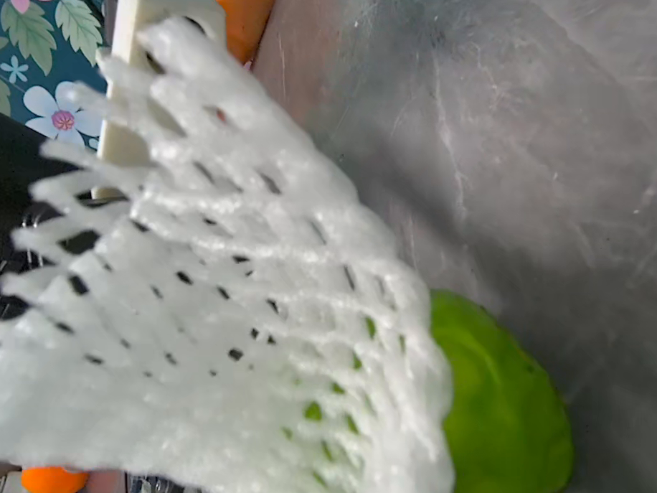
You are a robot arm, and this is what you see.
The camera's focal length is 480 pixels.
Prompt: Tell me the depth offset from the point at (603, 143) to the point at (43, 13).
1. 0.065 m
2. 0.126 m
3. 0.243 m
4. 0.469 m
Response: 4

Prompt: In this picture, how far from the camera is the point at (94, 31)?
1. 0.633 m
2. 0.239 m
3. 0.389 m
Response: 1

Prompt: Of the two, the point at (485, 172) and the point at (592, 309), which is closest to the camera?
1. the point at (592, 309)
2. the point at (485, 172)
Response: 1

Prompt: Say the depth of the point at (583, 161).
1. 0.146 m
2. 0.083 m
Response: 1

